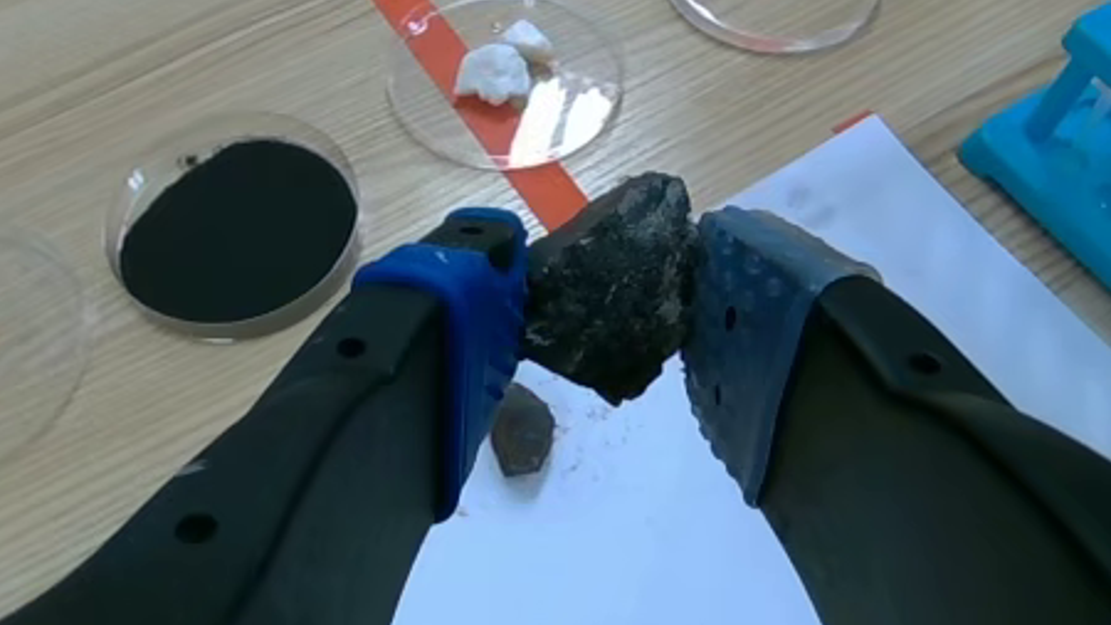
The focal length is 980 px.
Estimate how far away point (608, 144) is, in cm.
35.4
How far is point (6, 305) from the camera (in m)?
0.32
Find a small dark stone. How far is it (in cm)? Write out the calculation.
Pixel: (524, 423)
Edge pixels: (506, 476), (537, 398)
Size in pixels = sqrt((537 - 506)^2 + (476 - 398)^2) = 84 px
Physical size: about 2.4 cm
Distance from the camera = focal length * physical size / size in pixels = 980 * 2.4 / 84 = 28.0 cm
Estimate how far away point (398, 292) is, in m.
0.11
